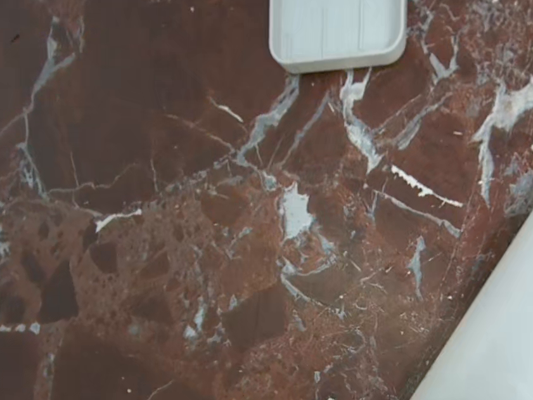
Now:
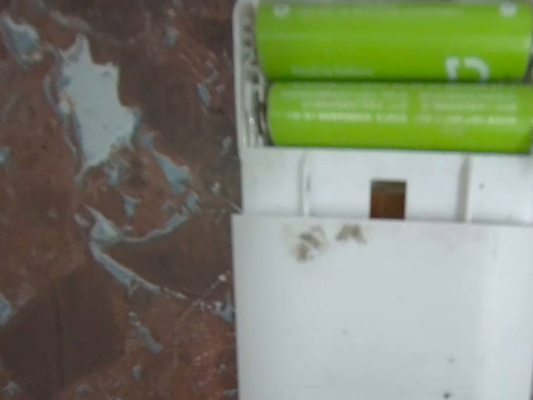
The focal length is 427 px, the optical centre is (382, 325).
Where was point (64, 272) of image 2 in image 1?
[265, 287]
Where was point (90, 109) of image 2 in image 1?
[292, 213]
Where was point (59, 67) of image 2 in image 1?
[283, 194]
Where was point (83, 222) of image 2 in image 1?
[279, 264]
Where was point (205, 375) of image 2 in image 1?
[325, 346]
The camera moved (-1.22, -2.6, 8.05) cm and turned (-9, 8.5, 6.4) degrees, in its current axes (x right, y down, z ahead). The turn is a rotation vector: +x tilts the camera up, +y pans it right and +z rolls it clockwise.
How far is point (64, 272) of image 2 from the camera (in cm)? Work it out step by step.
Match in image 1: (265, 287)
Lens distortion: small
Corrected for the turn = (265, 287) rotated by (9, -8.5, -6.4) degrees = (182, 232)
Parallax in x = 182 − 64 = 118 px
Pixels from centre = 182 − 382 = -200 px
Depth = (focal length × move right − pixels from centre × move ahead) ÷ parallax = (427 × (-1.22) − (-200) × 8.05) ÷ 118 = (-520.94 − (-1610)) ÷ 118 = 1089.06 ÷ 118 = 9.2 cm
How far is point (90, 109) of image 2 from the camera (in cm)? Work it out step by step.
Match in image 1: (292, 213)
Lens distortion: small, but non-square pixels can throw off triangulation
Estimated depth ≈ 8.5 cm
